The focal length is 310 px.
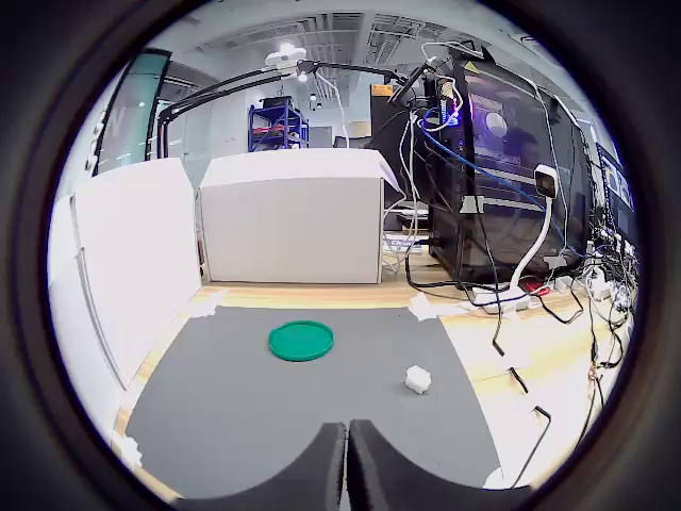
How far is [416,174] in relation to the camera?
2.017 feet

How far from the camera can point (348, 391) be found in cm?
29.0

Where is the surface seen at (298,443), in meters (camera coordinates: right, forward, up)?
(-0.040, 0.216, -0.160)

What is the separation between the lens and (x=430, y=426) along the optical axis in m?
0.230

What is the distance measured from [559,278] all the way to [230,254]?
704 mm

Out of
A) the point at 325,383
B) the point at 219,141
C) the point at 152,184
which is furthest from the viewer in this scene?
the point at 219,141

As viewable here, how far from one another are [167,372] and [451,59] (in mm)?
671

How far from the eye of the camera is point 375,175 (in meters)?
0.474

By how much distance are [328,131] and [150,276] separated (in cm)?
497.3

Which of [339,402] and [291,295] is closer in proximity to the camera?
[339,402]

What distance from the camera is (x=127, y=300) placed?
0.275 m

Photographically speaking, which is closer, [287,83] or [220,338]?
[220,338]

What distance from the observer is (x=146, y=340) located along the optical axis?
0.312 m

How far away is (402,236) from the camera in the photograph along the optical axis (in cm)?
81.5

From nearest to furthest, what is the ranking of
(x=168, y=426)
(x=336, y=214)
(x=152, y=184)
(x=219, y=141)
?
(x=168, y=426), (x=152, y=184), (x=336, y=214), (x=219, y=141)

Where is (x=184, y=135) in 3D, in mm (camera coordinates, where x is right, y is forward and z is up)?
(-2272, 3227, 1837)

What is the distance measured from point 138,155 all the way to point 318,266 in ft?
10.107

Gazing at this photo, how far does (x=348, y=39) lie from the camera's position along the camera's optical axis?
9.729 feet

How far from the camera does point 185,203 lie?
457mm

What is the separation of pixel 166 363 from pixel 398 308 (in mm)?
362

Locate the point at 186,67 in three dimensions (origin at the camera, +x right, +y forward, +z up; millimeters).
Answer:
(-1959, 2103, 2458)

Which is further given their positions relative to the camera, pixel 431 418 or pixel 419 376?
pixel 419 376

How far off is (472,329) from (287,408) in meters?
0.275
